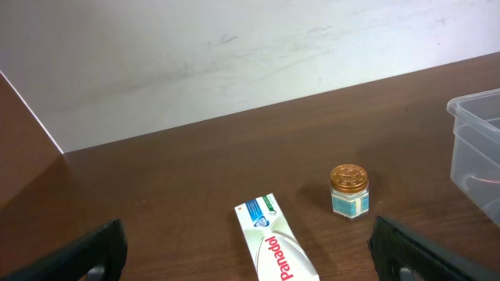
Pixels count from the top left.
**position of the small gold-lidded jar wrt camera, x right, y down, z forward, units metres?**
(0.107, 0.037, 0.277)

